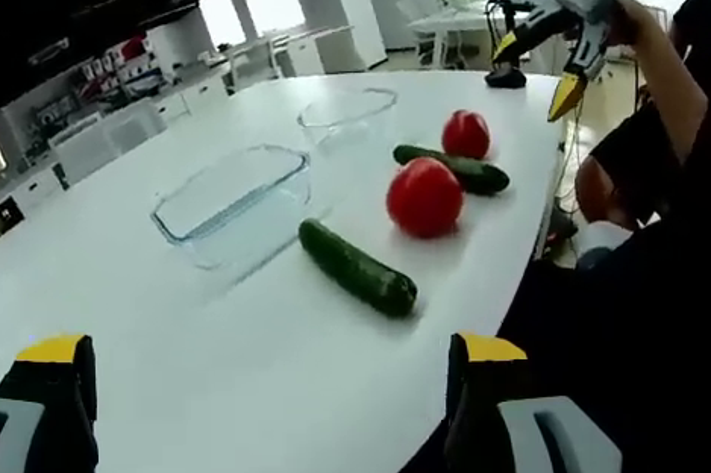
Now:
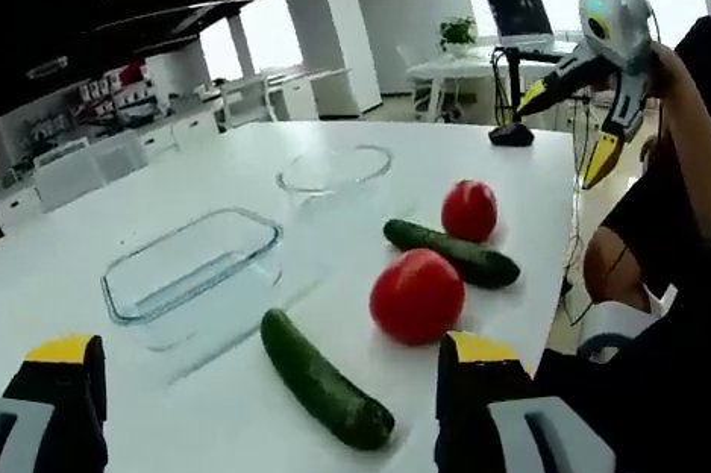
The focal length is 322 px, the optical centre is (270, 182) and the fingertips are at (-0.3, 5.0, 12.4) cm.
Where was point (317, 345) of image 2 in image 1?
[348, 239]
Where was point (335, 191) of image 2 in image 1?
[350, 125]
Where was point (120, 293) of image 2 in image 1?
[170, 222]
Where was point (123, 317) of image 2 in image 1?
[176, 237]
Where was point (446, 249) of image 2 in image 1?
[446, 161]
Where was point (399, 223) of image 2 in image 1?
[406, 148]
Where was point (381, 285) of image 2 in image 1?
[393, 189]
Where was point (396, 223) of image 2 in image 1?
[404, 148]
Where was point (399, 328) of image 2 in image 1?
[411, 222]
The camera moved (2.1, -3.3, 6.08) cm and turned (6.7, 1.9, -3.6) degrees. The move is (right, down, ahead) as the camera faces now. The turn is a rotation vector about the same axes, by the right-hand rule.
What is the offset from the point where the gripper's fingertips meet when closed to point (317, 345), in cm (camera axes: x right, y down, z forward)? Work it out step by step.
Match in image 1: (348, 239)
Lens distortion: too large to triangulate
Estimated depth ≈ 24.2 cm
Right of the camera ≈ 3.9 cm
Down from the camera ≈ 13.5 cm
From the fingertips = (right, down, depth) - fingertips = (3.9, 13.5, 24.2) - (-0.3, 5.0, 12.4) = (4.2, 8.5, 11.8) cm
Between the fingers? no
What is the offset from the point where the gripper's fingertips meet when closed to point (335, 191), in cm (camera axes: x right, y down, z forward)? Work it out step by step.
Match in image 1: (350, 125)
Lens distortion: too large to triangulate
Estimated depth ≈ 37.4 cm
Right of the camera ≈ 7.7 cm
Down from the camera ≈ 1.0 cm
From the fingertips = (right, down, depth) - fingertips = (7.7, 1.0, 37.4) - (-0.3, 5.0, 12.4) = (8.0, -4.0, 25.0) cm
Between the fingers? no
